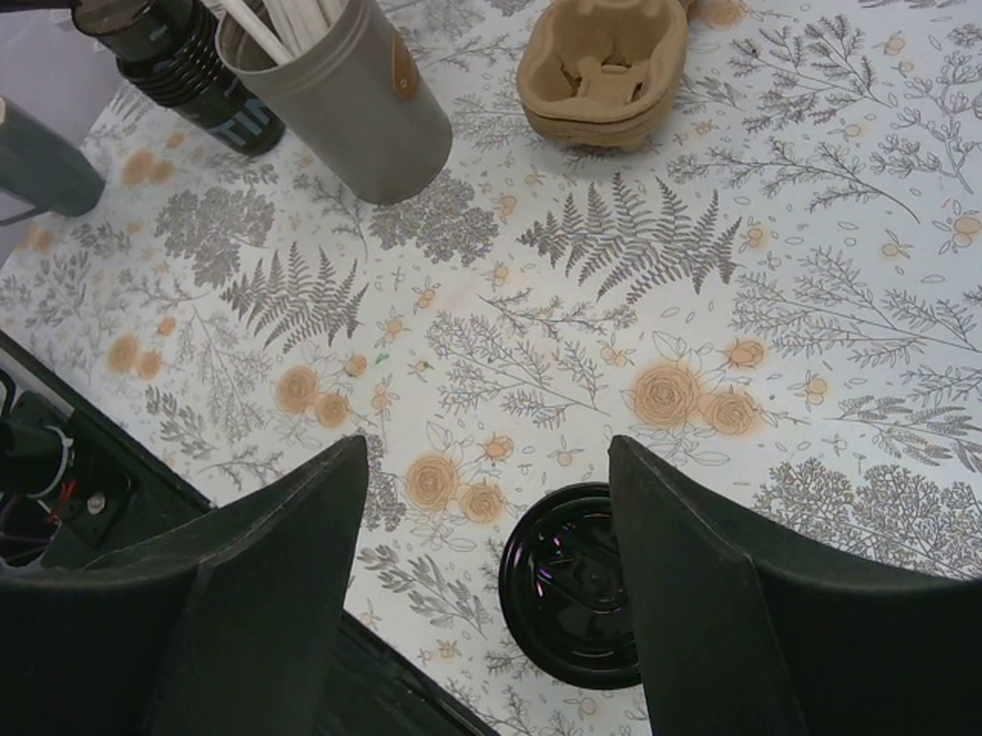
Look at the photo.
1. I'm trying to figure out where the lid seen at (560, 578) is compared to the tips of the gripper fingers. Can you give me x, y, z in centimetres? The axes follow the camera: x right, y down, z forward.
(3.4, 7.6, 13.3)
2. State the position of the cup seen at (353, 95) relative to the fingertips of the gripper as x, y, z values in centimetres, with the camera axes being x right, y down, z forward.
(-9.2, -20.8, 25.6)
